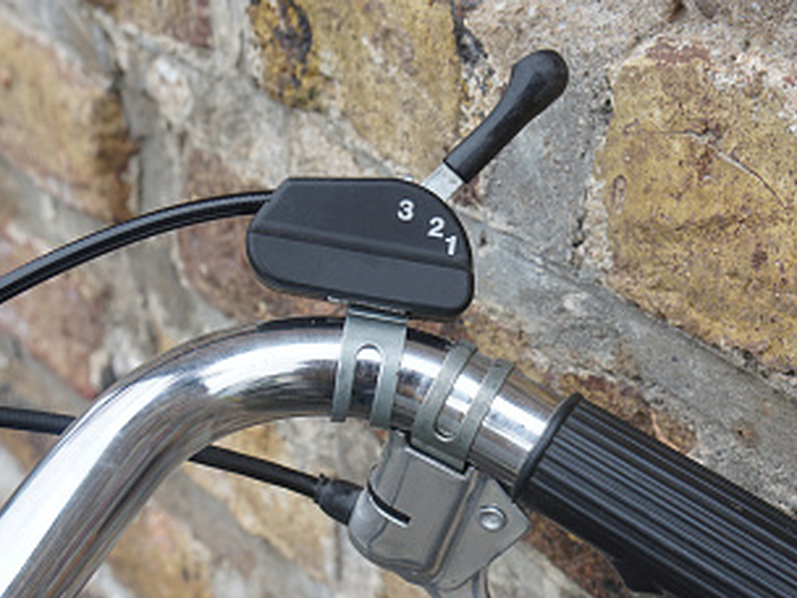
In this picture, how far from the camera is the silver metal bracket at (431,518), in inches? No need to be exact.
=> ~17 inches
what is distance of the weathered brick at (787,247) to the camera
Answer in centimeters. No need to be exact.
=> ~45 centimeters
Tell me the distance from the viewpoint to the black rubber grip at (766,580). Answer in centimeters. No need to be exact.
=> ~42 centimeters
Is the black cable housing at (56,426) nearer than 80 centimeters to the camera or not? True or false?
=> true
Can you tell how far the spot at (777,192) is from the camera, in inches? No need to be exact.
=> ~18 inches
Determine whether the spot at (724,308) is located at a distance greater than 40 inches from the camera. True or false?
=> false
